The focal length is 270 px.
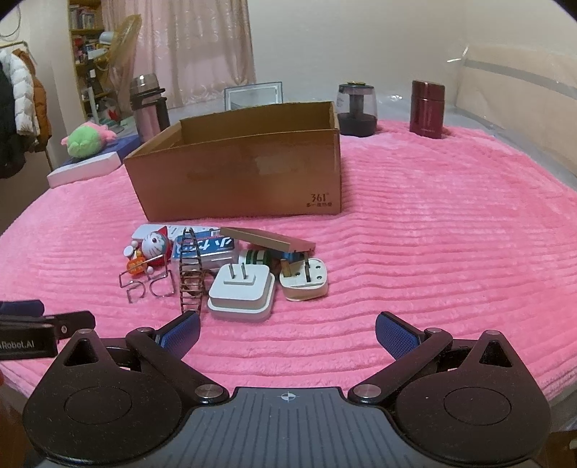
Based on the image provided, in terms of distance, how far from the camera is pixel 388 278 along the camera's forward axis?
0.283 meters

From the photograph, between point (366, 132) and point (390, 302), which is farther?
point (366, 132)

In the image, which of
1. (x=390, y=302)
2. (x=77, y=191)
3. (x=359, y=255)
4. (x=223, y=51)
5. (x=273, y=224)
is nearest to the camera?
(x=390, y=302)

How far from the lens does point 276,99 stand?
2.835 feet

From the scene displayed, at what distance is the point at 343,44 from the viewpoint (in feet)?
3.698

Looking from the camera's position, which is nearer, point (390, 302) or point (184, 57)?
point (390, 302)

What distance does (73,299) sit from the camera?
11.60 inches

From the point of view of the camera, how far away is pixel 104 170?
707 mm

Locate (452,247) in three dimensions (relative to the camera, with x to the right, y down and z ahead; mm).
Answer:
(222, -2, 315)

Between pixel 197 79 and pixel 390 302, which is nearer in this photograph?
pixel 390 302

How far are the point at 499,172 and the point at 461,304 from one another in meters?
0.472

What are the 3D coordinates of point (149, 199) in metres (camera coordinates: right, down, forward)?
(-0.229, -0.081, 0.404)

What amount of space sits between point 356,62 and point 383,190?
1202 mm

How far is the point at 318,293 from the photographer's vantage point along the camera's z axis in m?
0.272

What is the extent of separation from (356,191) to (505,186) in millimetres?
371

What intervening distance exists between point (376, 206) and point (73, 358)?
1.332 ft

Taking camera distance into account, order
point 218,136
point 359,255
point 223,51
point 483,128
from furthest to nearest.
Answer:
point 223,51 > point 483,128 > point 218,136 > point 359,255

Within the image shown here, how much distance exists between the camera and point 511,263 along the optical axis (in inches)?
10.97

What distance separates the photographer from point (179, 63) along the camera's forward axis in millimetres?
1737

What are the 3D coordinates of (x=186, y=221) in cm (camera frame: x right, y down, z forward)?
(-16.3, -4.4, 42.0)

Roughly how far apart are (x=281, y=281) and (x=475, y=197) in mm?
408

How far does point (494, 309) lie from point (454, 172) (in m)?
0.373

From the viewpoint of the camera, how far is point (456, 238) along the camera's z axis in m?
0.327
